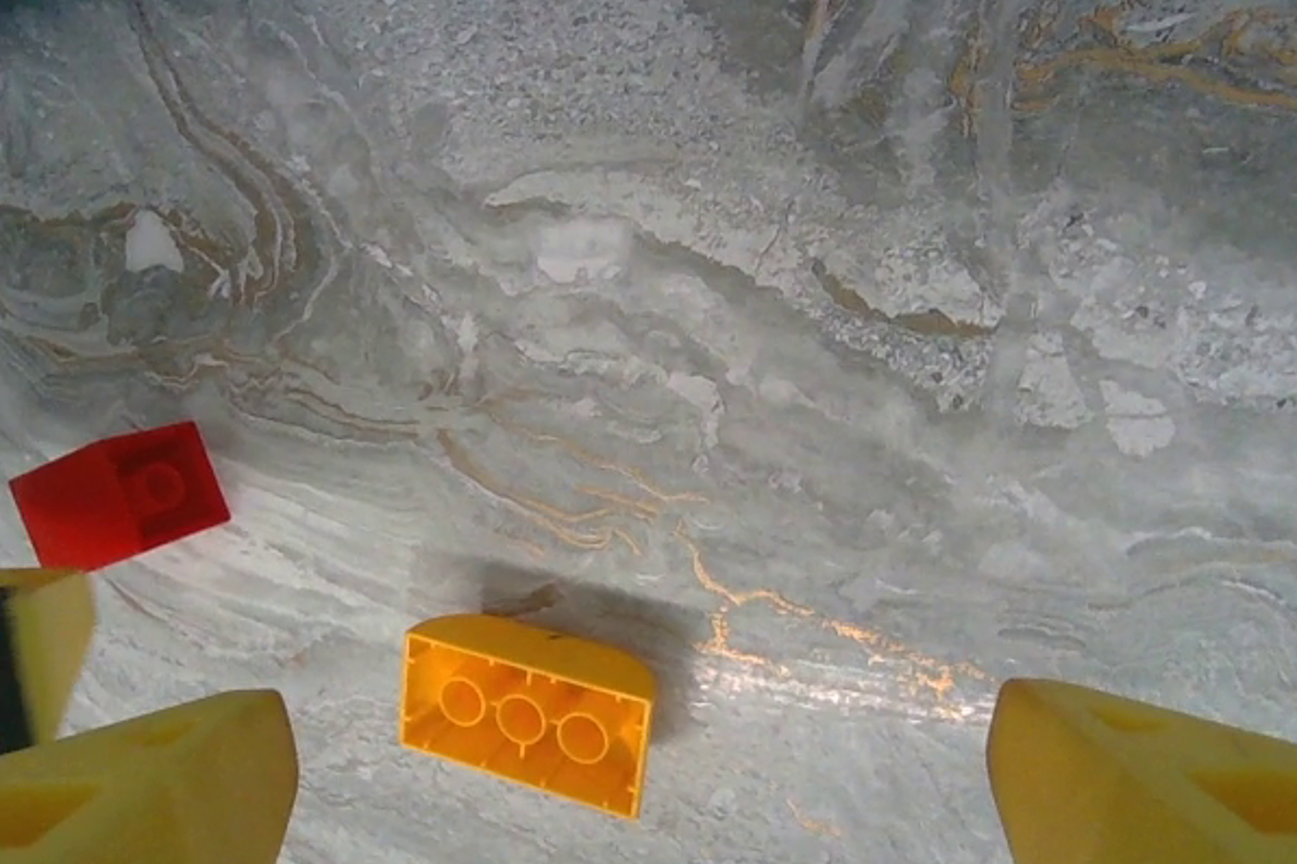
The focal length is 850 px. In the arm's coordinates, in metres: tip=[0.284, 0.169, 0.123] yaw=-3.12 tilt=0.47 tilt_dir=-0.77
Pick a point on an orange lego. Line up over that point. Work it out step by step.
Orange lego: pixel (527, 710)
Where the gripper would land: (799, 508)
Offset right in the image ~ -0.064 m
Offset up in the image ~ -0.051 m
Image right, in the arm's axes = (cos(yaw), sin(yaw)) = (cos(-3.12), sin(-3.12)) = (-1.000, -0.022)
Image up, in the arm's axes = (-sin(yaw), cos(yaw)) = (0.022, -1.000)
Move = offset right * image right + offset up * image up = -0.064 * (-1.000, -0.022) + (-0.051) * (0.022, -1.000) = (0.063, 0.052) m
New position = tip + move = (0.284, 0.169) + (0.063, 0.052) = (0.347, 0.221) m
Distance to move = sqrt(0.063**2 + 0.052**2) = 0.082 m
Lined up before moving (within 0.02 m)? 0.082 >= 0.02, so no
